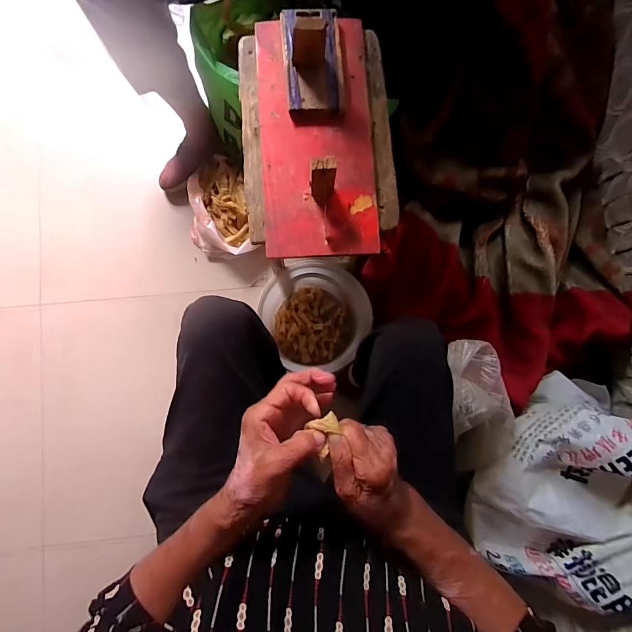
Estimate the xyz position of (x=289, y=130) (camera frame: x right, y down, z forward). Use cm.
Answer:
(-4.0, -28.4, 56.1)

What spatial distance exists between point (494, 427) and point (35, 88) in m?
1.48

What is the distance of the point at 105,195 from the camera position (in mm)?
984

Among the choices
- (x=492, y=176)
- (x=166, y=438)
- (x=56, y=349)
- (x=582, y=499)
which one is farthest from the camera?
(x=56, y=349)

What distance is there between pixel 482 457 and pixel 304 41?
0.74 meters

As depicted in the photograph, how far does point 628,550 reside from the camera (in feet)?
1.97

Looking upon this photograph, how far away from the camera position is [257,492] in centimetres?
30.7

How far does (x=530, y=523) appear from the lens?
2.085 feet

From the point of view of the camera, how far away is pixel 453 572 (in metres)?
0.34

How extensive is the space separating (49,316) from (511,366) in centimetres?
113.5

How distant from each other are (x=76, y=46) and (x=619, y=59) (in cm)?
147.2

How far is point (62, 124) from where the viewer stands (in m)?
1.03

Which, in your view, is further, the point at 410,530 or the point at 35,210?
the point at 35,210

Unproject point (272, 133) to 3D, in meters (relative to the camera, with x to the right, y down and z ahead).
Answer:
(-0.067, -0.279, 0.562)

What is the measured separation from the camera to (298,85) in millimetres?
544

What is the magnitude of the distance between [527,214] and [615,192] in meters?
0.22

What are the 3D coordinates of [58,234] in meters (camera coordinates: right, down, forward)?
(-0.684, -0.218, 0.975)

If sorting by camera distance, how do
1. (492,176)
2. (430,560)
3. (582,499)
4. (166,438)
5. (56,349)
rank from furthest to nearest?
(56,349)
(492,176)
(582,499)
(166,438)
(430,560)

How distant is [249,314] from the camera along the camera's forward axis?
0.54 m

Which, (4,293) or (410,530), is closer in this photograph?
(410,530)

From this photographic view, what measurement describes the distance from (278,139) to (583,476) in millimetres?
786

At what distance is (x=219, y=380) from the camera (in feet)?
1.59

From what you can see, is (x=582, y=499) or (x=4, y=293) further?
(x=4, y=293)
